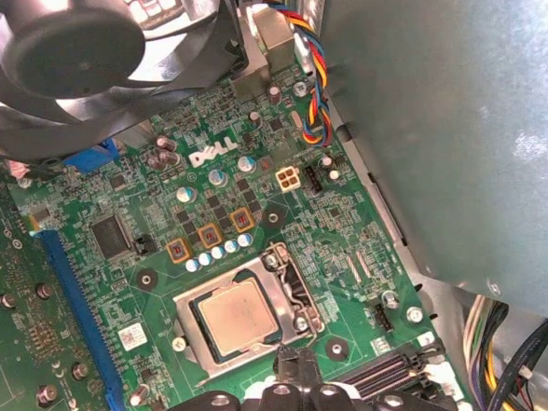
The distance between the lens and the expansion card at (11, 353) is 14.2 centimeters.
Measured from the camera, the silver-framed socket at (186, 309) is 19.2 centimeters away.
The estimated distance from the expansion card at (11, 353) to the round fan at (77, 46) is 12.2 centimeters.
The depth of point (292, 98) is 20.1 centimeters.
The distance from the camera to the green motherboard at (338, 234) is 19.5 centimeters.
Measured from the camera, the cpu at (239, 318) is 18.7 centimeters away.
